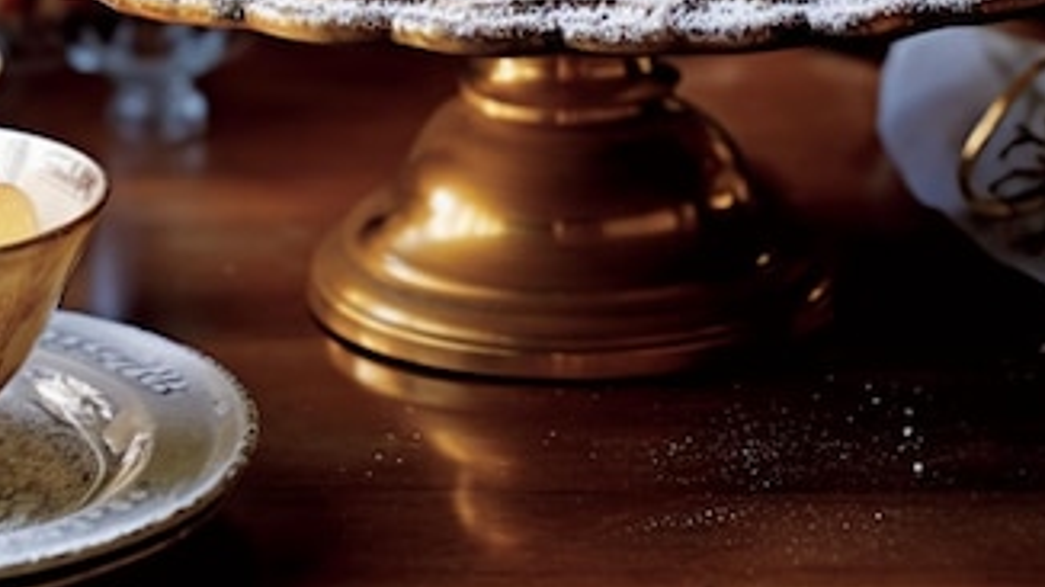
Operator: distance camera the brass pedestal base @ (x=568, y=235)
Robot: Approximately 106.4 cm.
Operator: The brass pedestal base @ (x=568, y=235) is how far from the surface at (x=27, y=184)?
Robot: The distance is about 14.7 cm.
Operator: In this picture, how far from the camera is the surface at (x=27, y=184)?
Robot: It's roughly 96.1 cm from the lens.
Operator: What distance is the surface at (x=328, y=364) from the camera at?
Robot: Around 104.7 cm.
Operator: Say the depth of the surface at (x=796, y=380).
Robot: That's 103.7 cm.
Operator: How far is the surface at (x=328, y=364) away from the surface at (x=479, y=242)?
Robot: It comes to 4.3 cm.
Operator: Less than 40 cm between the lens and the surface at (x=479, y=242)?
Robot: No.
